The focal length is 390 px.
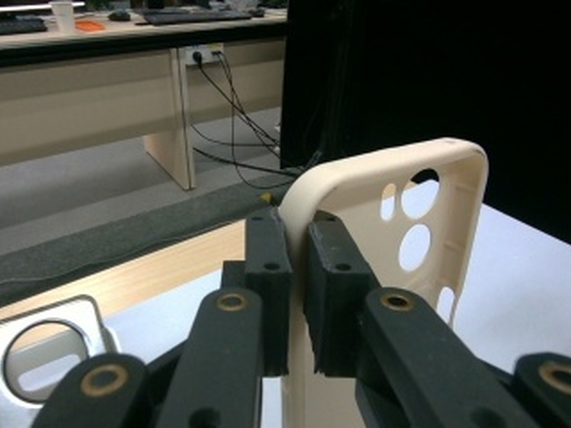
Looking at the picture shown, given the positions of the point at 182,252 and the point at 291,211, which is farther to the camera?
the point at 182,252

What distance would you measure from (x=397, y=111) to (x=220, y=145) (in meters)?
1.23

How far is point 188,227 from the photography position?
1662 millimetres

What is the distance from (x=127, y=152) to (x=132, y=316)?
205.7 centimetres

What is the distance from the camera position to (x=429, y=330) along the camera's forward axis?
63 mm

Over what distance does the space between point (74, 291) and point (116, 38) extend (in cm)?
78.9

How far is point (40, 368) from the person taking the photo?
264mm

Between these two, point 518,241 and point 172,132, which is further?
point 172,132

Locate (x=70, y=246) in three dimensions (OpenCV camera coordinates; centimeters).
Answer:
(-88.0, 13.5, 152.0)

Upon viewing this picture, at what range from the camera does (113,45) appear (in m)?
0.98

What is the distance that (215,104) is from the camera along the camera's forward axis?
5.748ft

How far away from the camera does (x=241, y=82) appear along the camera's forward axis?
1.75m

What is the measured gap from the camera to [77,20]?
1.47 meters

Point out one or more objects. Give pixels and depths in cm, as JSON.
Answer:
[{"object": "silver phone case", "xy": [45, 355], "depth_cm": 25.2}]

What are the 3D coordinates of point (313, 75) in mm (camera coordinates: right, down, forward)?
(104, -536, 1510)

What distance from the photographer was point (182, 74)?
5.197 feet

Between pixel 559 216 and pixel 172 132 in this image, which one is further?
pixel 172 132

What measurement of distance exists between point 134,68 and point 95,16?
324mm
